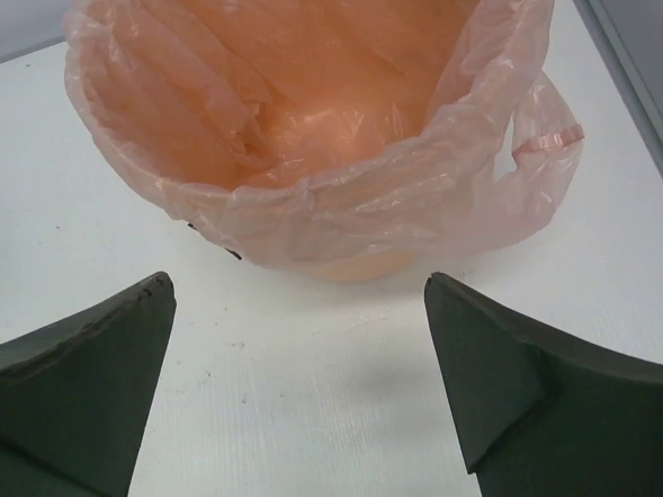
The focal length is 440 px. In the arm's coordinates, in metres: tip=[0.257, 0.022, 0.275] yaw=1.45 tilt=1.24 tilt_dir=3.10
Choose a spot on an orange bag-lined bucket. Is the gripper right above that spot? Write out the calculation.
Orange bag-lined bucket: pixel (314, 125)
Going straight down, the gripper lands at: (372, 347)
Offset right in the picture ~ -0.046 m
Offset up in the picture ~ 0.222 m
Picture right, in the arm's axes = (cos(yaw), sin(yaw)) = (cos(1.45), sin(1.45)) = (0.121, 0.993)
Picture up, in the arm's axes = (-sin(yaw), cos(yaw)) = (-0.993, 0.121)
Move = offset right * picture right + offset up * picture up = -0.046 * (0.121, 0.993) + 0.222 * (-0.993, 0.121) = (-0.226, -0.019) m
Target = tip + move = (0.257, 0.022) + (-0.226, -0.019) = (0.031, 0.003) m
Length of the move = sqrt((-0.226)**2 + (-0.019)**2) = 0.227 m
Lined up (within 0.02 m)? 0.227 >= 0.02, so no
